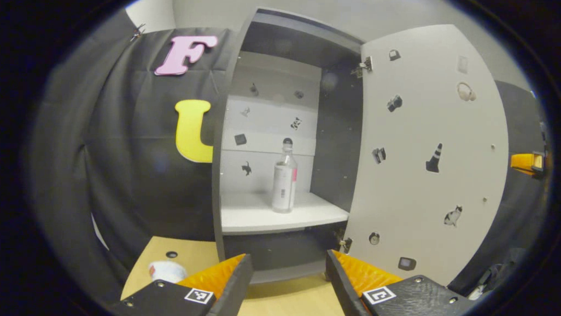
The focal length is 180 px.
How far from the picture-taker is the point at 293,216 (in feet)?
1.477

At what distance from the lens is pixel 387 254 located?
30.5 centimetres

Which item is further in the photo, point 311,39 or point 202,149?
point 202,149

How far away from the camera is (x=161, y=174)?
66.0 cm

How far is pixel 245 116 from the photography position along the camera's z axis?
2.043 ft

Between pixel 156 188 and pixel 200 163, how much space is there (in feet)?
0.866

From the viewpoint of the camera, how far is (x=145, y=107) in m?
0.615

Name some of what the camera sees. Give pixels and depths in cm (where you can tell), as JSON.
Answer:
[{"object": "cabinet", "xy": [229, 132], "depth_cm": 60.8}, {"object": "door", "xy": [426, 159], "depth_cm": 26.3}, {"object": "clear bottle", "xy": [284, 178]}]

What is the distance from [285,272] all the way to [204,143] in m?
0.656

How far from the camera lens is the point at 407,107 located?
30.5cm

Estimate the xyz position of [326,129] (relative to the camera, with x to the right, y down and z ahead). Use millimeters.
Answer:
(173, -124, 641)

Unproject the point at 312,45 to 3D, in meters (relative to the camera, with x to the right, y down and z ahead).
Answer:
(0.099, -0.426, 0.458)

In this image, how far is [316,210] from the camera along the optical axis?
501 millimetres

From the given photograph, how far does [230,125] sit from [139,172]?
51.5cm

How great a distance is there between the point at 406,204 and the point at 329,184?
1.028 ft

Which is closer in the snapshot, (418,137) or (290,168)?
(418,137)

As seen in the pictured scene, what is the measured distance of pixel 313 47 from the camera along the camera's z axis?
48.1 centimetres

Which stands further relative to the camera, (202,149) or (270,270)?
(202,149)
